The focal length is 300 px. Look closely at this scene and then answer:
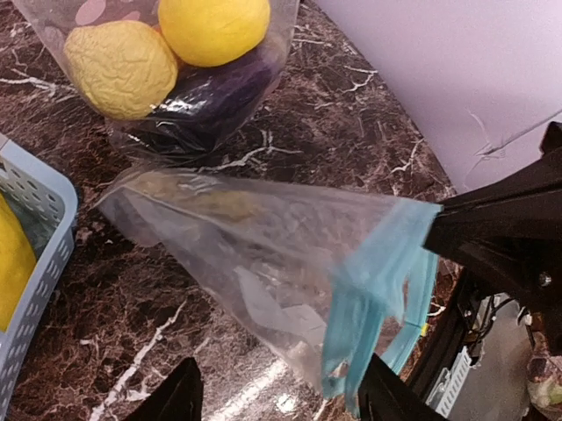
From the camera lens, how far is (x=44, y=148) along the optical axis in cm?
20.7

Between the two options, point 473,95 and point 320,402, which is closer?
point 320,402

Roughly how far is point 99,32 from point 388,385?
22.9 centimetres

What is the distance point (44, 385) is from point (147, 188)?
180 mm

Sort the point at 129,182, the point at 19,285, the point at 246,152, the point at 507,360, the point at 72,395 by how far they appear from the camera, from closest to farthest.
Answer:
1. the point at 19,285
2. the point at 72,395
3. the point at 129,182
4. the point at 246,152
5. the point at 507,360

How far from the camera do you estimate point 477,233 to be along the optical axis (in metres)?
0.095

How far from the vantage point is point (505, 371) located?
44.8 centimetres

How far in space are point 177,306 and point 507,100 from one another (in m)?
0.680

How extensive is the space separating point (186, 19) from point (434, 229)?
6.84 inches

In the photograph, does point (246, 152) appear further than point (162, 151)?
Yes

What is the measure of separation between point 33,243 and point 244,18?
0.216 m

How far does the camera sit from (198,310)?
23.2cm

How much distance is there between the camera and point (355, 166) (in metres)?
0.400

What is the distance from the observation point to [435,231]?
10.5cm

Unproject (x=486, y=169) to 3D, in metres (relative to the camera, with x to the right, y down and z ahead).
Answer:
(0.485, -0.096, 0.562)

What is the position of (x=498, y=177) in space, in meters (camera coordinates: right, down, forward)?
(0.510, -0.078, 0.550)

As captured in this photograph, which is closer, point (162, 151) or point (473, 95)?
point (162, 151)

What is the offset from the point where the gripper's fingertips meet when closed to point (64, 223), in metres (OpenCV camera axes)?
(-0.112, -0.048, 0.039)

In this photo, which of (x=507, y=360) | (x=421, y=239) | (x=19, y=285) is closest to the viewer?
(x=421, y=239)

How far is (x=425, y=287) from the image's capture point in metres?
0.127

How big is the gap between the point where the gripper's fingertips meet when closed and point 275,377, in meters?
0.174

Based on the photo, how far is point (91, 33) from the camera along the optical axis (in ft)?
0.473

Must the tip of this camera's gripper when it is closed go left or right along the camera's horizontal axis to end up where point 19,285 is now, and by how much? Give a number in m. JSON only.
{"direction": "left", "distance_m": 0.154}

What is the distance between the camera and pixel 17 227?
14.2 centimetres

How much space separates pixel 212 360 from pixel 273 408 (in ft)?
0.236

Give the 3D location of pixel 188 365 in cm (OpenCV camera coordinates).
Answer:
(-2.7, 4.8, 8.4)

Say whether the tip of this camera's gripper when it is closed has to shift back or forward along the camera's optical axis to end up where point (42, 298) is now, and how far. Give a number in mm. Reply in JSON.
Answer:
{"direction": "forward", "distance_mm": 54}
